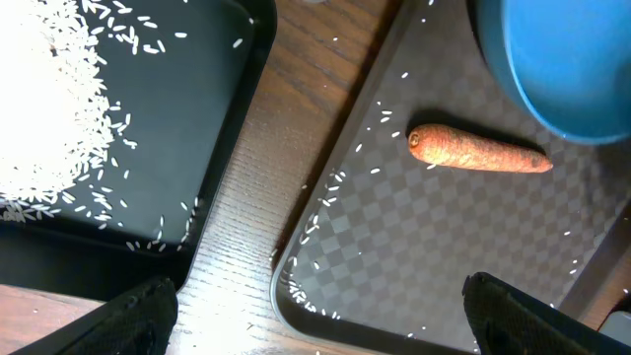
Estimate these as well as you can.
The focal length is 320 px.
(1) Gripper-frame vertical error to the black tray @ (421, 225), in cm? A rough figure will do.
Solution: 7 cm down
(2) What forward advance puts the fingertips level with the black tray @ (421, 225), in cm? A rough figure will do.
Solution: 14 cm
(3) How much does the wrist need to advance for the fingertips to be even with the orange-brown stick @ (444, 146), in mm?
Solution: 121 mm
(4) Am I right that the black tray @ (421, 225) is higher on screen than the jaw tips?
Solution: yes
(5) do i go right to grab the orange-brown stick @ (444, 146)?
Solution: yes
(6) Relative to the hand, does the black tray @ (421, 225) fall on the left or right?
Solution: right
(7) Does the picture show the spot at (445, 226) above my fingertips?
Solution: yes
